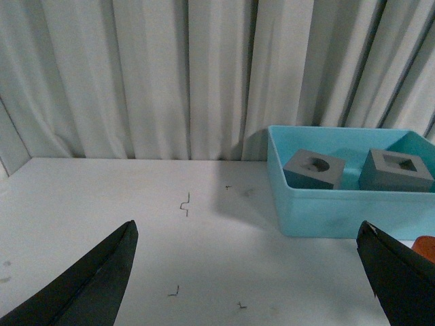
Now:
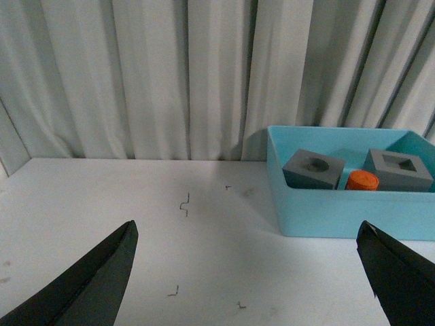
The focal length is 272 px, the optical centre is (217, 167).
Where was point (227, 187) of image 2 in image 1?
[227, 187]
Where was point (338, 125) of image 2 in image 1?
[339, 125]
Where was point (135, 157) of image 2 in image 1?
[135, 156]
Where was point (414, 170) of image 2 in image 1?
[415, 169]
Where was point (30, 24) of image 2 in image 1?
[31, 23]
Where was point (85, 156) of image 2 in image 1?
[85, 156]
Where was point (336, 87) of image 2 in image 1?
[336, 87]
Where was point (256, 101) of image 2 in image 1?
[257, 101]
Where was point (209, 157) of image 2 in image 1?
[209, 157]
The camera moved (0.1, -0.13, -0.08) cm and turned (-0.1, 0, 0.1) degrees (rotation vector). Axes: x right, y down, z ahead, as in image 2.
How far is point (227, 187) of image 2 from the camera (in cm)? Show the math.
Same point in image 1: (227, 187)
Lens distortion: small
With the camera's turn undone = (227, 187) rotated by (0.1, 0, -0.1) degrees = (227, 187)
Parallax in x = 227 - 227 = 0 px, too small to triangulate
Estimated depth ≈ 56.5 cm
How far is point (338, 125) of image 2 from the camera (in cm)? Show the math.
Same point in image 1: (339, 125)
Lens distortion: small
With the camera's turn undone = (339, 125) rotated by (0.1, 0, -0.1) degrees = (339, 124)
Parallax in x = 339 - 338 = 1 px, too small to triangulate
Estimated depth ≈ 61.1 cm
